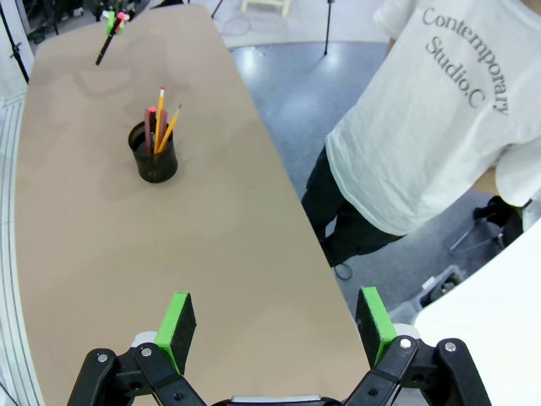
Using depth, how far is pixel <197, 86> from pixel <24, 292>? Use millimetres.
608 millimetres
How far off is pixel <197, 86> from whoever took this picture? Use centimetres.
70.2 centimetres
